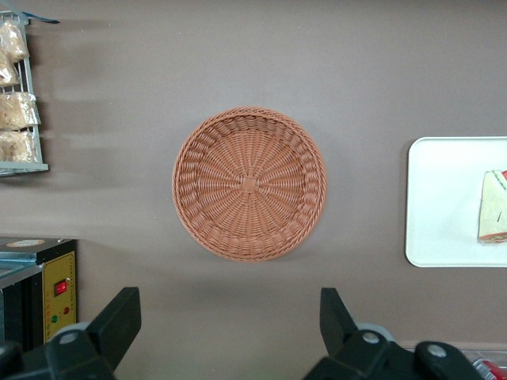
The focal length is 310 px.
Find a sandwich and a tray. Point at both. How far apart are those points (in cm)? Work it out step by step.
Sandwich: pixel (493, 207), depth ~ 62.1 cm
Tray: pixel (443, 198), depth ~ 62.3 cm
Offset in the image plane ~ 10.2 cm
Depth offset = 62.3 - 62.1 = 0.2 cm
Total distance = sqrt(offset in the image plane**2 + depth offset**2) = sqrt(10.2**2 + 0.2**2) = 10.2 cm
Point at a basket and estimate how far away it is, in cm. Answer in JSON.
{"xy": [249, 184], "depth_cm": 62.4}
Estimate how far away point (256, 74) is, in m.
0.621
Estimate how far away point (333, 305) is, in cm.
12.7
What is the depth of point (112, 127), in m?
0.638
